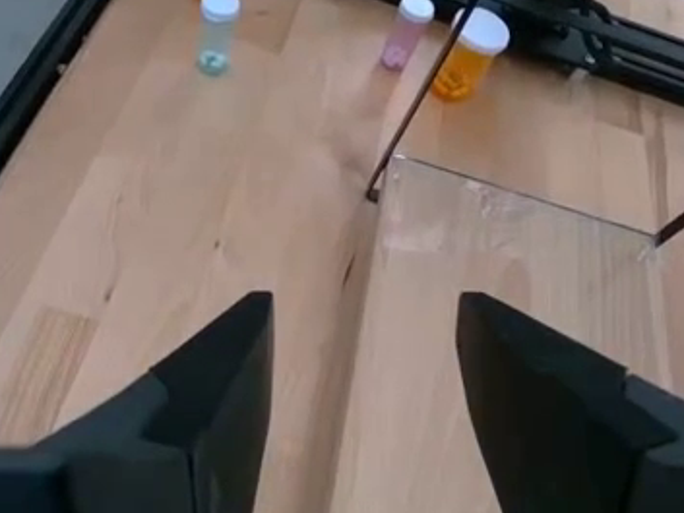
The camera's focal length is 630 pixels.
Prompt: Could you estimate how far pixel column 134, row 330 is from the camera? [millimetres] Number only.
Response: 363

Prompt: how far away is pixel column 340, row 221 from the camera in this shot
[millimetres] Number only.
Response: 440

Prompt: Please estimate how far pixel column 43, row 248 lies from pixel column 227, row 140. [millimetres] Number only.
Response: 148

